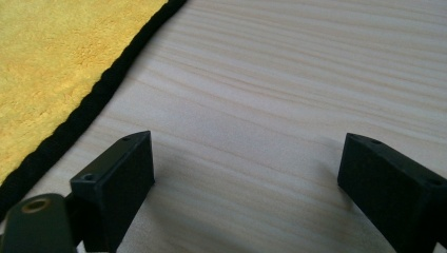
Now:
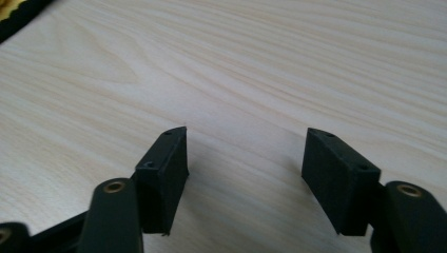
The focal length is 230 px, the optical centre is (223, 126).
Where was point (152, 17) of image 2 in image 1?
[102, 17]
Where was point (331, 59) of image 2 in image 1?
[288, 44]
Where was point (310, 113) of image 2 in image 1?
[268, 100]
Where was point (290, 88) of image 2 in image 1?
[247, 76]
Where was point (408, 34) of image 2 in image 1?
[364, 13]
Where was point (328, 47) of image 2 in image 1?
[285, 33]
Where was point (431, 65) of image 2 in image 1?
[387, 42]
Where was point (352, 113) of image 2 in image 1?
[311, 96]
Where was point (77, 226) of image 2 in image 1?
on the gripper
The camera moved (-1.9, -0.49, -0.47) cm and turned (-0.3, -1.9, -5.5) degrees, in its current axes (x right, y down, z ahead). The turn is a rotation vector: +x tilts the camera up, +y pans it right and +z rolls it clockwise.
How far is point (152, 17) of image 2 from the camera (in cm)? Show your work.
In image 1: (102, 17)
Lens distortion: small
Without the rotation = (102, 17) rotated by (0.3, 1.9, 5.5) degrees = (122, 7)
Disparity in x = 122 - 152 = -30 px
Pixels from centre = 122 - 223 = -101 px
Depth = (focal length * move right - pixels from centre * move ahead) / disparity = (230 * (-1.9) - (-101) * (-0.47)) / (-30) = (-437 - 47.47) / (-30) = -484.47 / (-30) = 16.1 cm
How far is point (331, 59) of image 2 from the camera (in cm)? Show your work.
In image 1: (288, 44)
Lens distortion: small
Without the rotation = (288, 44) rotated by (0.3, 1.9, 5.5) degrees = (304, 49)
Disparity in x = 304 - 331 = -27 px
Pixels from centre = 304 - 223 = 81 px
Depth = (focal length * move right - pixels from centre * move ahead) / disparity = (230 * (-1.9) - 81 * (-0.47)) / (-27) = (-437 - (-38.07)) / (-27) = -398.93 / (-27) = 14.8 cm
